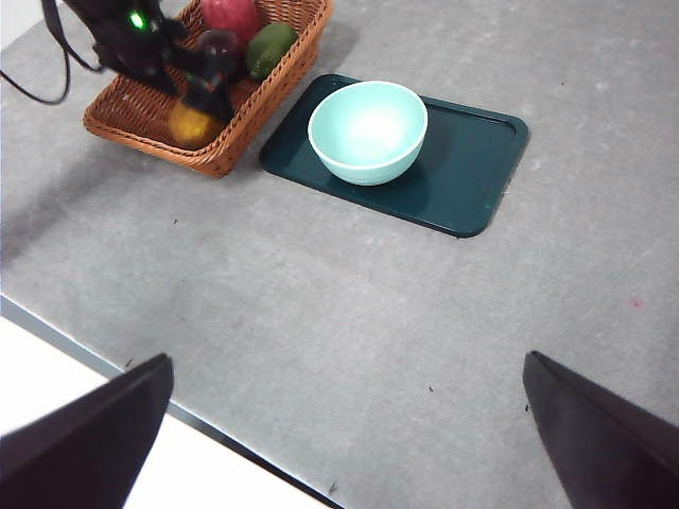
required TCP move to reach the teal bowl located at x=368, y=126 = right 0.9 in, up 0.5 in, forward 17.1 in
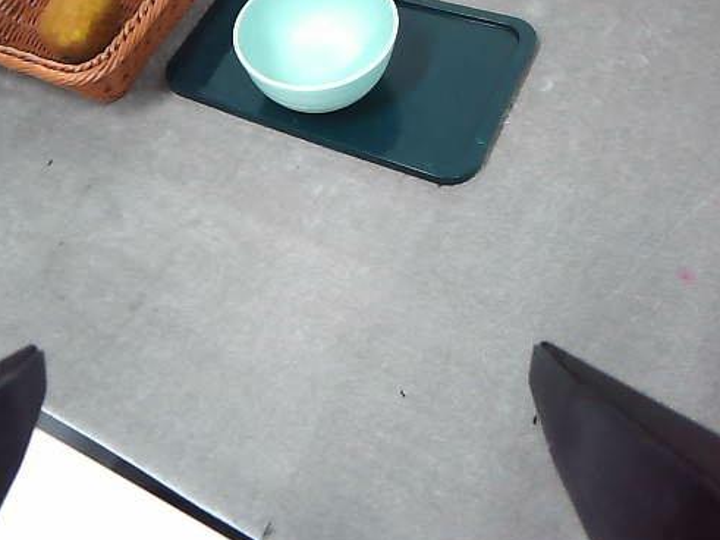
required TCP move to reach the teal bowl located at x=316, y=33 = right 0.9 in, up 0.4 in, forward 17.2 in
